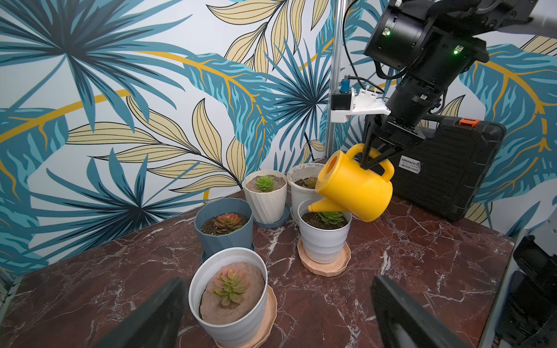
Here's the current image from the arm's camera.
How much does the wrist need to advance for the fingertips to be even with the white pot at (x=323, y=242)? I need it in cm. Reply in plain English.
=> Roughly 26.4 cm ahead of the tips.
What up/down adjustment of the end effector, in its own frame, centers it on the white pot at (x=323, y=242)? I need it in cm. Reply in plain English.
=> The TCP, moving up or down in the tool frame to center on the white pot at (x=323, y=242), needs to go 24.1 cm down.
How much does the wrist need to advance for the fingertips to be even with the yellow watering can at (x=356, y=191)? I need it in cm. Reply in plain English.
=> Roughly 24.8 cm ahead of the tips.
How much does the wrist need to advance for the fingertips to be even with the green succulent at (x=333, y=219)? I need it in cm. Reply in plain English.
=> Roughly 31.4 cm ahead of the tips.
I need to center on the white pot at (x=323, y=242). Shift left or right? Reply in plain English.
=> The white pot at (x=323, y=242)? right.
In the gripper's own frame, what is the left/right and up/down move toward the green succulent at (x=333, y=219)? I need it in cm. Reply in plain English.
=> The gripper should go 13.5 cm right and 22.1 cm down.
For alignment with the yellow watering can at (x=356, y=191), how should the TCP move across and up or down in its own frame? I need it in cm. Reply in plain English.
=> Shift 14.7 cm right and 10.5 cm down.
